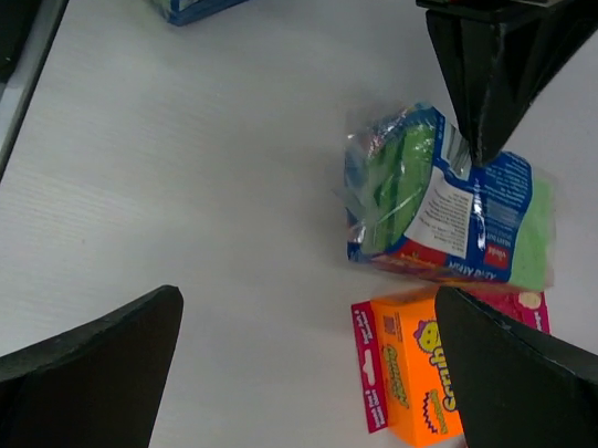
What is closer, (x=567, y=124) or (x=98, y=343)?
(x=98, y=343)

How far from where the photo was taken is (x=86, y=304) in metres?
0.271

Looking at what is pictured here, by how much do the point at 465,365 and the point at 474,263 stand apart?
0.119 metres

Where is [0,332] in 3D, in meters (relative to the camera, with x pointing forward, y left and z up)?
(0.256, 0.175, -0.064)

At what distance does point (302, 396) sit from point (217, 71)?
237 mm

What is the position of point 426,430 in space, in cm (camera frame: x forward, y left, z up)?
(29.2, -8.8, -14.4)

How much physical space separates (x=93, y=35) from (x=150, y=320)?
0.231 m

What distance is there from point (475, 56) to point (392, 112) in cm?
15.6

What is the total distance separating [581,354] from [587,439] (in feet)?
0.084

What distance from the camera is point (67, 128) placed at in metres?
0.273

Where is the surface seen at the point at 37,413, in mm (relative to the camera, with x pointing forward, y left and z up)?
(73, 44, -32)

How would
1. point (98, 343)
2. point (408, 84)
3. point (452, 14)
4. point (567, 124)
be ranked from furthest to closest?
point (567, 124) > point (408, 84) > point (452, 14) > point (98, 343)

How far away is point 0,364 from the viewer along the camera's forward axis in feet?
0.271

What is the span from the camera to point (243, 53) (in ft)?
1.013

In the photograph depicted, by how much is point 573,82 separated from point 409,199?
306 millimetres

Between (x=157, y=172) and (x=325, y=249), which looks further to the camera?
(x=325, y=249)

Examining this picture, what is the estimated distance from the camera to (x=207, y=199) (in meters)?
0.296

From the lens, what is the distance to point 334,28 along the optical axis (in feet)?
1.085

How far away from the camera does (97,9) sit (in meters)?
0.282

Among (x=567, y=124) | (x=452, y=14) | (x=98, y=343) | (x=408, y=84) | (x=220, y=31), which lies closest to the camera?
(x=98, y=343)

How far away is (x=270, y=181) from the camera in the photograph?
1.017ft

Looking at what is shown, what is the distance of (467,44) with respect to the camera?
187 mm

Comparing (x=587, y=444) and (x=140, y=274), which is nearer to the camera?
(x=587, y=444)
